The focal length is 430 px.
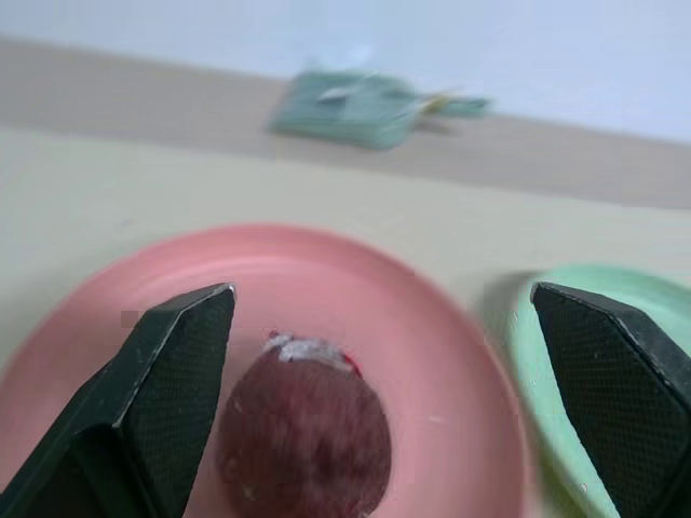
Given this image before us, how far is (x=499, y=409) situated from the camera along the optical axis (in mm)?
176

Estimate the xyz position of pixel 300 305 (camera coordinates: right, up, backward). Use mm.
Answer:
(-23, -23, -217)

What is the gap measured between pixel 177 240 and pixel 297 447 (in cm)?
12.6

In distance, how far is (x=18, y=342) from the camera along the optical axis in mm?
175

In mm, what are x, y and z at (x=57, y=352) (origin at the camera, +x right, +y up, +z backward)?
(-109, -34, -159)

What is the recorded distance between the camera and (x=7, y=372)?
14.4 centimetres

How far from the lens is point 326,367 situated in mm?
139

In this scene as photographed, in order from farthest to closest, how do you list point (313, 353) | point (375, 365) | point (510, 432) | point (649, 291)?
point (649, 291) > point (375, 365) > point (510, 432) > point (313, 353)

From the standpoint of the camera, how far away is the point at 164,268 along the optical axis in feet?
0.658

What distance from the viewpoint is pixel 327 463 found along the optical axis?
0.394 feet

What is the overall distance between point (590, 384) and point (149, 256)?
0.183 m

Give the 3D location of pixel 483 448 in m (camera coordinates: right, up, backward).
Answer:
(0.055, -0.075, -0.169)

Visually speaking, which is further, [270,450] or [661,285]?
[661,285]

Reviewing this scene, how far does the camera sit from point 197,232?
0.212 meters

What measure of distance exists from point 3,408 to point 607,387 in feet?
0.566

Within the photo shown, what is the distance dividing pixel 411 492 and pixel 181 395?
11.7cm

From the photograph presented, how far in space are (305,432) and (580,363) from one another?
0.076m

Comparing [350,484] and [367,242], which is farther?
[367,242]

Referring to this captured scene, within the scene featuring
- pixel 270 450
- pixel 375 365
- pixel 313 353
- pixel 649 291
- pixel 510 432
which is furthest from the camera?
pixel 649 291

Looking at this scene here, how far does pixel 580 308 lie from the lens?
0.084m

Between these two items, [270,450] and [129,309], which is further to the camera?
[129,309]

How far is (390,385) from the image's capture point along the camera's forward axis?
0.191m

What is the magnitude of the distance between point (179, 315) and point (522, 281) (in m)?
0.246
